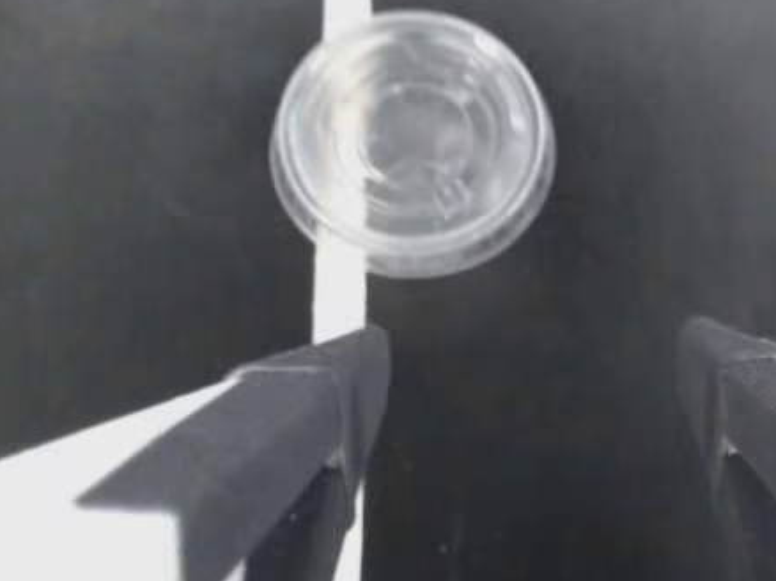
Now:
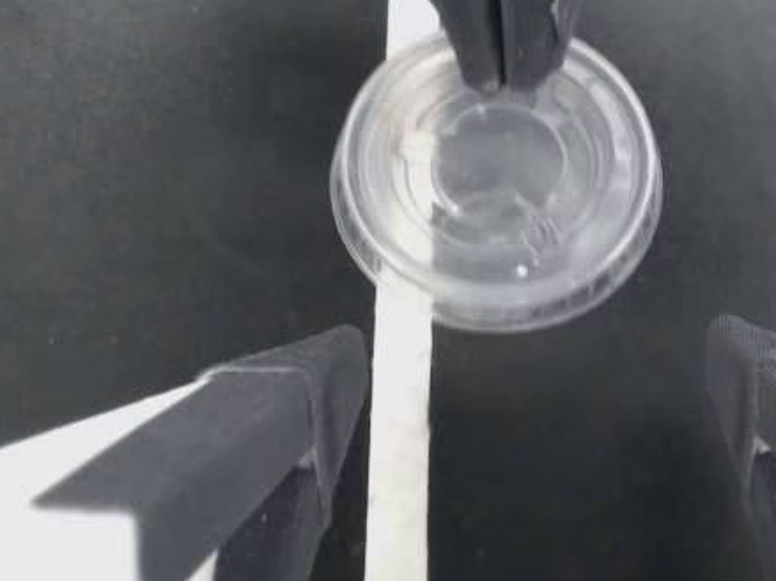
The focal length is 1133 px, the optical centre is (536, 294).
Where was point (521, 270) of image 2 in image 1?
[435, 224]
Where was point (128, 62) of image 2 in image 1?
[96, 52]
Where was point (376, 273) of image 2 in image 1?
[313, 232]
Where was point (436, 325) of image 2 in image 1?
[369, 275]
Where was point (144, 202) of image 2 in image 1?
[113, 175]
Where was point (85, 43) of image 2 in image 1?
[58, 36]
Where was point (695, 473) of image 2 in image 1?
[592, 400]
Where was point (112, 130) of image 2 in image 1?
[83, 112]
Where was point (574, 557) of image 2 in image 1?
[489, 471]
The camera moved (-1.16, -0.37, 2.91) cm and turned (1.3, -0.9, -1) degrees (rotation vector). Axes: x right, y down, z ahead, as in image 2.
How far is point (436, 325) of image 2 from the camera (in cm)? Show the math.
Same point in image 1: (369, 275)
Lens distortion: small
With the camera's turn undone = (369, 275) rotated by (-1.3, 0.9, 1) degrees = (387, 298)
Parallax in x = 387 − 436 = -49 px
Pixels from centre = 387 − 536 = -149 px
Depth = (focal length × move right − pixels from centre × move ahead) ÷ parallax = (1133 × (-1.16) − (-149) × 2.91) ÷ (-49) = (-1314.28 − (-433.59)) ÷ (-49) = -880.69 ÷ (-49) = 18.0 cm
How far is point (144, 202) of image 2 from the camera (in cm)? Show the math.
Same point in image 1: (113, 175)
Lens distortion: small
With the camera's turn undone = (113, 175) rotated by (-1.3, 0.9, 1) degrees = (136, 194)
Parallax in x = 136 − 144 = -8 px, too small to triangulate
Estimated depth ≈ 18.5 cm
